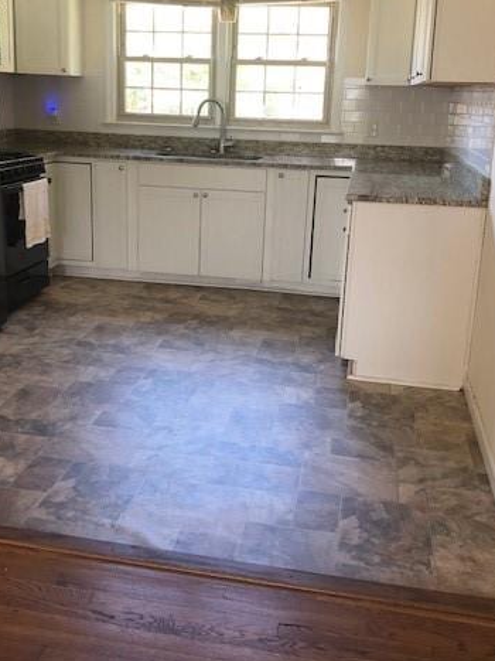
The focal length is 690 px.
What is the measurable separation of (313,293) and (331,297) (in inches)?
5.2

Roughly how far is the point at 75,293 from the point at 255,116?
1.88 meters

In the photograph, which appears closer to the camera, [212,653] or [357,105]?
[212,653]

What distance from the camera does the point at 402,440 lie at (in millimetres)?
2891

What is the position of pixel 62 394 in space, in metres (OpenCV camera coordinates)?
(-0.85, 0.29, 3.17)

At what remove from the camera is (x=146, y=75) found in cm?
517

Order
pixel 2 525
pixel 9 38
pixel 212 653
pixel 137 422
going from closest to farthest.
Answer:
pixel 212 653 → pixel 2 525 → pixel 137 422 → pixel 9 38

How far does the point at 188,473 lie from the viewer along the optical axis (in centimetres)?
256

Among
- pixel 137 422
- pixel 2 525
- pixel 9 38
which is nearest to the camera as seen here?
pixel 2 525

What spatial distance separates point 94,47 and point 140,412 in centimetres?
331

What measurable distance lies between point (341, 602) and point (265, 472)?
0.70m

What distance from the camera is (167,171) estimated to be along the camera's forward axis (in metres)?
4.76

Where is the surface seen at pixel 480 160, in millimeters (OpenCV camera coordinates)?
(1158, -846, 3444)

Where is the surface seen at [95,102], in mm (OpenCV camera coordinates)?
(-1176, -1760, 5215)

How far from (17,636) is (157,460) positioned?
3.04 feet

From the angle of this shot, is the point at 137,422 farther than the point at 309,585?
Yes

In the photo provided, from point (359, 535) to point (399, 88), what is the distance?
11.9 ft

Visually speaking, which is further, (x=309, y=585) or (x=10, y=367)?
(x=10, y=367)

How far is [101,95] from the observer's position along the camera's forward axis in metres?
5.19

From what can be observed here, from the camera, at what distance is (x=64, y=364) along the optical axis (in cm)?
351

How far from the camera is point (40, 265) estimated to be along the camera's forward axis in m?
4.53

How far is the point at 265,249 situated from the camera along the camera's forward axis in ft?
15.8

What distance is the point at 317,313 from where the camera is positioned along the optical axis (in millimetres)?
4535
